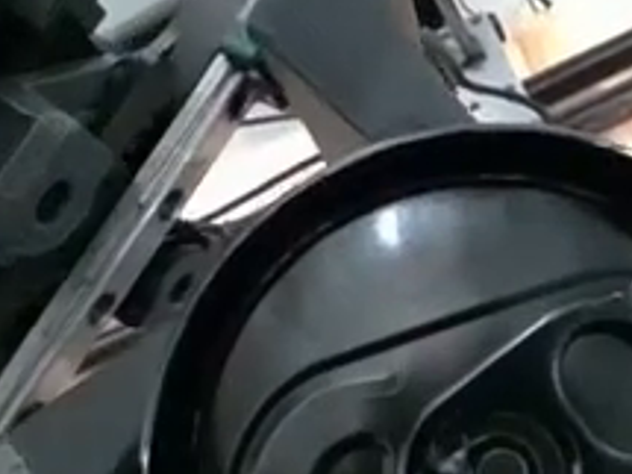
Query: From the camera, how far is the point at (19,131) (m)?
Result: 0.138
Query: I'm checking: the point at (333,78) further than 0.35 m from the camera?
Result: no
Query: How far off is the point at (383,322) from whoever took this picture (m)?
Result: 0.078
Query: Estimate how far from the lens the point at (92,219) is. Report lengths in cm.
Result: 14.9
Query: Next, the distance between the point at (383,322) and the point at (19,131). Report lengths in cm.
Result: 8.0
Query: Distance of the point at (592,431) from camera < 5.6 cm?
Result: no
